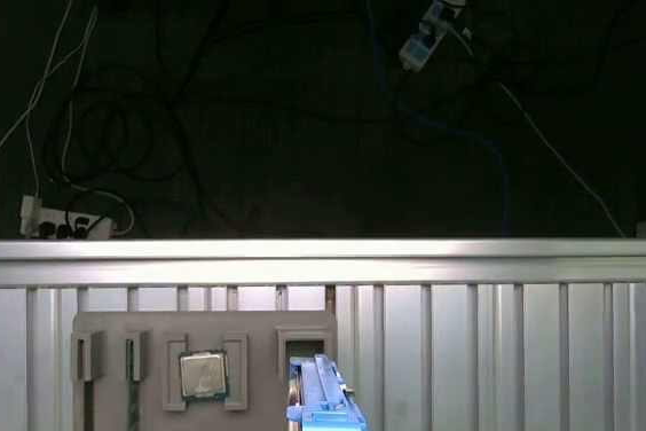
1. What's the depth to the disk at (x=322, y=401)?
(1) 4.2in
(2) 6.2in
(2)
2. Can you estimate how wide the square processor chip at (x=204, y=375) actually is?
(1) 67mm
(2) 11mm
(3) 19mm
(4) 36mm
(4)
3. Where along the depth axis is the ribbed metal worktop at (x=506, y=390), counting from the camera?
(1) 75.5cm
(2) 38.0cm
(2)
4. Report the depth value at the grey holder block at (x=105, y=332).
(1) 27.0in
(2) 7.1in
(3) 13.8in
(3)
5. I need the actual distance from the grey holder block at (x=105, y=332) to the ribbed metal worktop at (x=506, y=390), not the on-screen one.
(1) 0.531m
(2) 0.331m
(2)
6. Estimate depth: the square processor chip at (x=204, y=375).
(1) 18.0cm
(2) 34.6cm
(2)
